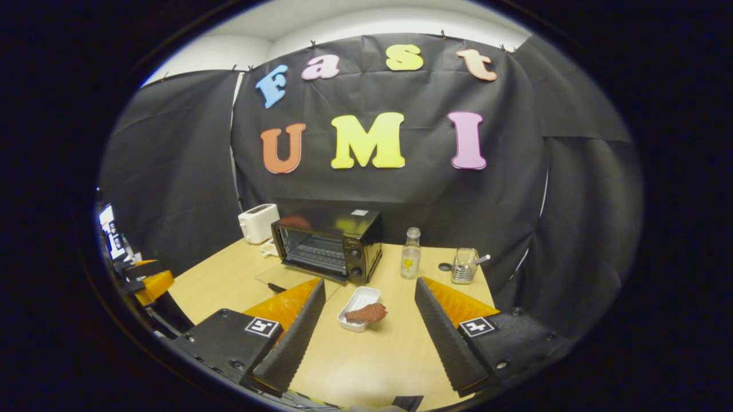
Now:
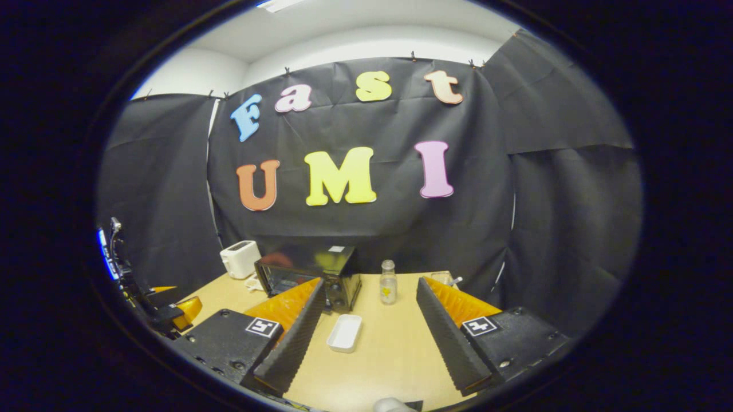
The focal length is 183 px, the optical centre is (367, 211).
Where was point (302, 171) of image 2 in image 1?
[328, 135]
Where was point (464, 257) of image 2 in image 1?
[491, 236]
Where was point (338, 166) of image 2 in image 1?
[366, 129]
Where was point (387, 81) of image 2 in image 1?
[418, 54]
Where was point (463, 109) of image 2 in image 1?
[497, 86]
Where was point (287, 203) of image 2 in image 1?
[311, 165]
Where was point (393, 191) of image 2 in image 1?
[423, 159]
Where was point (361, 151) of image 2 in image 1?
[391, 116]
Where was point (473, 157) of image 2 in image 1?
[506, 133]
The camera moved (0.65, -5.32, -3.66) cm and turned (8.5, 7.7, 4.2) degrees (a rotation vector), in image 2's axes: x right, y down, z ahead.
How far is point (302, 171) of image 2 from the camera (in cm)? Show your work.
Match in image 1: (328, 135)
Lens distortion: too large to triangulate
Estimated depth ≈ 86.6 cm
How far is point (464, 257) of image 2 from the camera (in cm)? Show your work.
Match in image 1: (491, 236)
Lens distortion: too large to triangulate
Estimated depth ≈ 84.2 cm
